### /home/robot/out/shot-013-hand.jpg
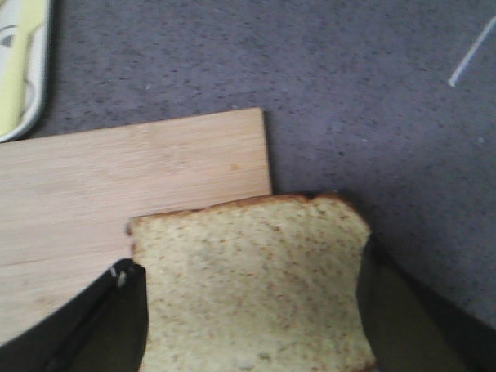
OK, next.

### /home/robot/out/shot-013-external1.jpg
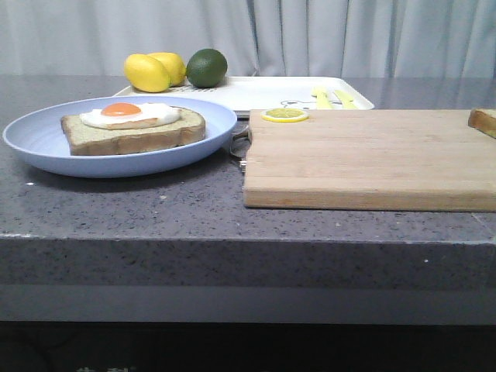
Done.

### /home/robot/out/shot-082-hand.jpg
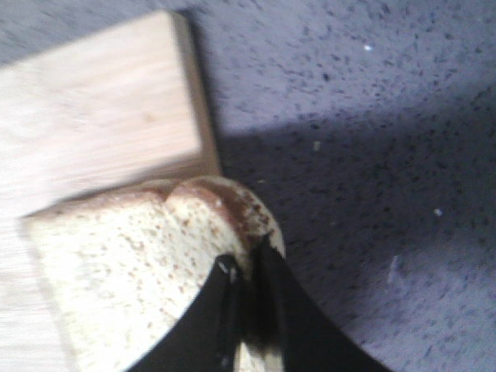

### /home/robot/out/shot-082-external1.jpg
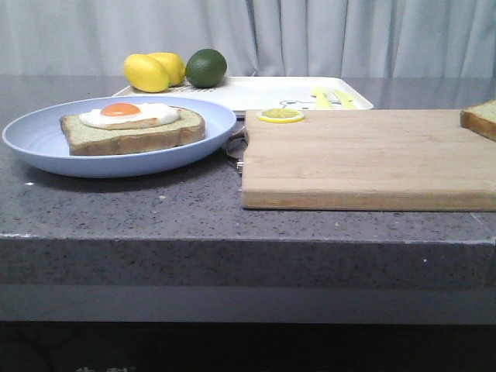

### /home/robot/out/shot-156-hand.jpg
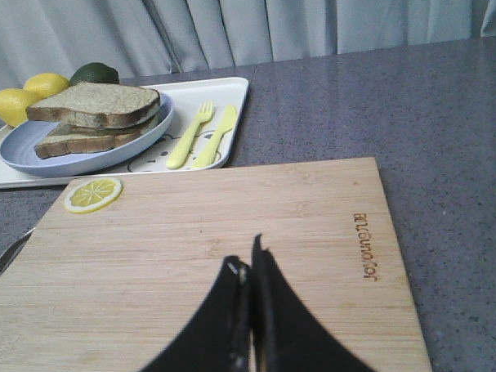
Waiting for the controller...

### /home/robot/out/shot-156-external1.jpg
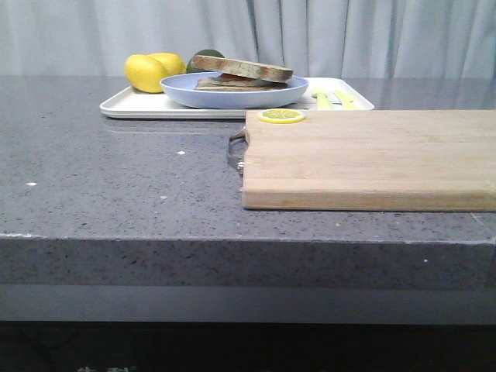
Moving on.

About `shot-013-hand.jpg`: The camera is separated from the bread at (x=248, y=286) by 23.9 centimetres.
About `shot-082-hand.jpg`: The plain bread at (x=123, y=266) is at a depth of 15.5 centimetres.
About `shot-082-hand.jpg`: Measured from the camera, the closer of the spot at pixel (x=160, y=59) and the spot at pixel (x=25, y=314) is the spot at pixel (x=160, y=59).
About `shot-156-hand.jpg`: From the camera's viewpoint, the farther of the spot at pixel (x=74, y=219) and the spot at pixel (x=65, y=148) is the spot at pixel (x=65, y=148).
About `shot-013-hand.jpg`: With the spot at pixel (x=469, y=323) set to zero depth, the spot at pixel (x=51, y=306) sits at 17.2 centimetres.
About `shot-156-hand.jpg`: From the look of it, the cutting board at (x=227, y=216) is 36.0 centimetres from the camera.
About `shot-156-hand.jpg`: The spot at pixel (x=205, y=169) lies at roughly 43.3 centimetres from the camera.
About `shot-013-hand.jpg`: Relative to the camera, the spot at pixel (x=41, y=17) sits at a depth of 32.6 centimetres.
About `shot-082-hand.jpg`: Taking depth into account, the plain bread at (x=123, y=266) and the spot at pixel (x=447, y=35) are 15.4 centimetres apart.
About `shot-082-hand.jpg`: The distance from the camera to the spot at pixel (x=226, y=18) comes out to 18.4 centimetres.
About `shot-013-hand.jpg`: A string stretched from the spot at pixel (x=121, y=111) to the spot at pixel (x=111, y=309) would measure 23.7 centimetres.
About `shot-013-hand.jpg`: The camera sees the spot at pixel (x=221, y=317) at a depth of 23.6 centimetres.
